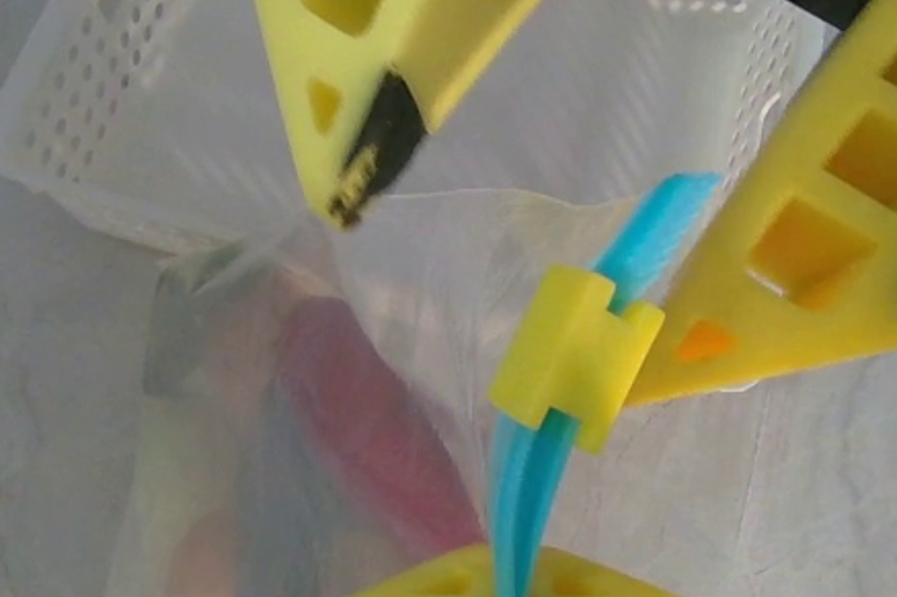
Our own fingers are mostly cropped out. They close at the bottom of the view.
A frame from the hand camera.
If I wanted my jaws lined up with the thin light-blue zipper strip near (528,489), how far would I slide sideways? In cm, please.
0.1 centimeters right.
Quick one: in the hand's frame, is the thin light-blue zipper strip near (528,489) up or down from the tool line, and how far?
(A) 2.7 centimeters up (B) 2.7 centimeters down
(A)
